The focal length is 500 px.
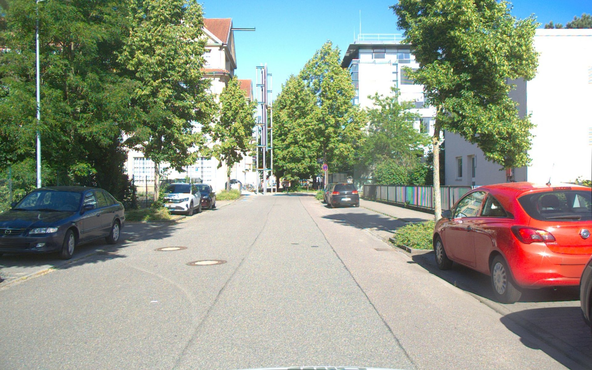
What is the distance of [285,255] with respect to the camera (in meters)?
10.4

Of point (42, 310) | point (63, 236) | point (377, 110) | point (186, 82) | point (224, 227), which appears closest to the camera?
point (42, 310)

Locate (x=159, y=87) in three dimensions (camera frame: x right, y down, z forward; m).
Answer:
(-5.69, -3.63, 20.03)

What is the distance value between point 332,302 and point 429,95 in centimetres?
755

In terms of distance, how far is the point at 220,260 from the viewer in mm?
9809

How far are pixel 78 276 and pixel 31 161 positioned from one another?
36.4 feet

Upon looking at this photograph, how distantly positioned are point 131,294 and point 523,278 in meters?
5.16

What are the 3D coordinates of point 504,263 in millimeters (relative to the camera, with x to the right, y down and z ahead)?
(2652, 1012, 6468)

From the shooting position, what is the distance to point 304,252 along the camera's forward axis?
35.4 feet

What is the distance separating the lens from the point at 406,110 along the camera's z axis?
205 feet

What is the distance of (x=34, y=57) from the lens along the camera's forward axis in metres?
16.5

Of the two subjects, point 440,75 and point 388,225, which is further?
point 388,225

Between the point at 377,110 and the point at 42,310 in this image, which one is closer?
the point at 42,310

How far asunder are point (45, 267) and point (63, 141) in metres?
10.3

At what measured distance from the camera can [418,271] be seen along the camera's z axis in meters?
8.69

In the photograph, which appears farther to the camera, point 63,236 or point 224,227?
point 224,227

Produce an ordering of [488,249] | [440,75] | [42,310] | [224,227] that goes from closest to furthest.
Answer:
[42,310] < [488,249] < [440,75] < [224,227]

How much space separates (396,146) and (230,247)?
5178 centimetres

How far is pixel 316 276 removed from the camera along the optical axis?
812 centimetres

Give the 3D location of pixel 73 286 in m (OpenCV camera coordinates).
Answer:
(-3.46, 1.52, 7.59)

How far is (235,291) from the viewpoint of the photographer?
6.96m

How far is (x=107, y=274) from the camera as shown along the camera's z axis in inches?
338

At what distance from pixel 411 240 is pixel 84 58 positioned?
13706 millimetres
